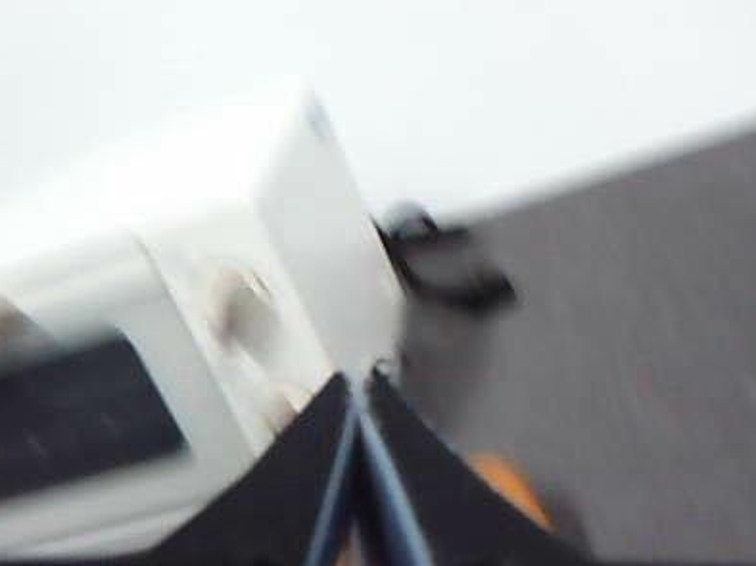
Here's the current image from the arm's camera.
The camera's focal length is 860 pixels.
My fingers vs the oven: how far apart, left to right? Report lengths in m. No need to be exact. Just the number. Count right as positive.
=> -0.15
